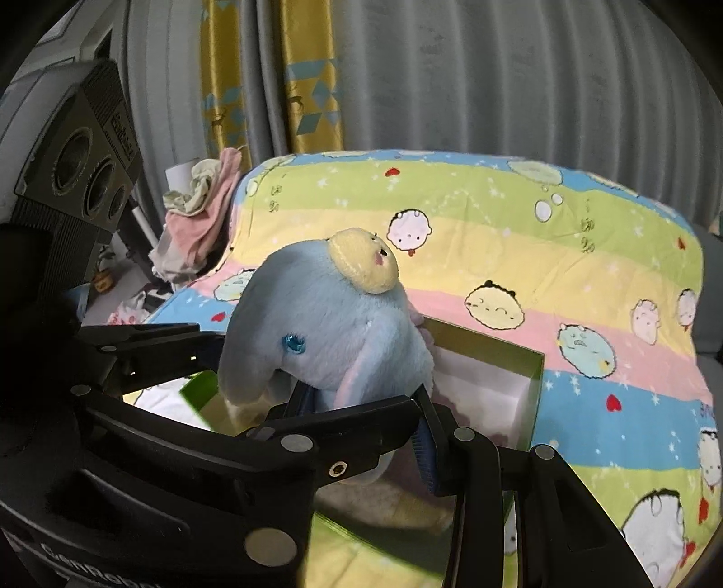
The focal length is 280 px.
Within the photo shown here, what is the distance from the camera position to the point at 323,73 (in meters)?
0.666

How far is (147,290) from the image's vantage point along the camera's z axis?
1.242m

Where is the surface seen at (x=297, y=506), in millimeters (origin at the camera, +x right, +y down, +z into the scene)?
(-11, 34, 39)

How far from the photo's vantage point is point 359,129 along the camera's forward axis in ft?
2.422

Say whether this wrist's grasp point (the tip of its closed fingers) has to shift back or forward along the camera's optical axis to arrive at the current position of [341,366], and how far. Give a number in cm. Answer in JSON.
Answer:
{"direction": "back", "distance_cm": 4.0}

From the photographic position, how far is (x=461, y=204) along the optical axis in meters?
0.389

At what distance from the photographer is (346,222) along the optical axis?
0.462 metres

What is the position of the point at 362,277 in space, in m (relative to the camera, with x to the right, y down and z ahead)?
(0.001, -0.011, 0.094)

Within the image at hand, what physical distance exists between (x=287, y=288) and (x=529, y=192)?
16.89 inches

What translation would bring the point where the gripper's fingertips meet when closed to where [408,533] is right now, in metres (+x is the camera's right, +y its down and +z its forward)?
(0.031, 0.109, 0.008)

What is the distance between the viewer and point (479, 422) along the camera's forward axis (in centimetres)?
23.8

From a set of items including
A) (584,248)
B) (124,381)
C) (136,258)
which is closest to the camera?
(124,381)

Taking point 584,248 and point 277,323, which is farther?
point 584,248

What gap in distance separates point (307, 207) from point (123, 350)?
45.7cm

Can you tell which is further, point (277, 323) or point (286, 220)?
point (286, 220)

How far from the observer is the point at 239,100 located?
776 millimetres

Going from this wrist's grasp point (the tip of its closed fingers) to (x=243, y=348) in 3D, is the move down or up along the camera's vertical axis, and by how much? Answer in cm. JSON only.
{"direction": "up", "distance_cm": 2.2}

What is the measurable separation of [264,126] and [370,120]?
14.98 inches

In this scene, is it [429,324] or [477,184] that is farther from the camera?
[477,184]

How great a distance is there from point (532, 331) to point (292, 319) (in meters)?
0.339

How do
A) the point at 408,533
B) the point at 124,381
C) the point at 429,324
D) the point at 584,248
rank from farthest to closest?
1. the point at 584,248
2. the point at 429,324
3. the point at 408,533
4. the point at 124,381

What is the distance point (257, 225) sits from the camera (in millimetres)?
531

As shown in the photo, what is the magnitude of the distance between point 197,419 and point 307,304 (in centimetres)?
26.4

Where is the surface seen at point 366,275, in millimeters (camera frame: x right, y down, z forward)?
(3, -12, 94)

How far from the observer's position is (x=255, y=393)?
103 mm

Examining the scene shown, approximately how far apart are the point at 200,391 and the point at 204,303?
0.265m

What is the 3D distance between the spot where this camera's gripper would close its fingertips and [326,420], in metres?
0.067
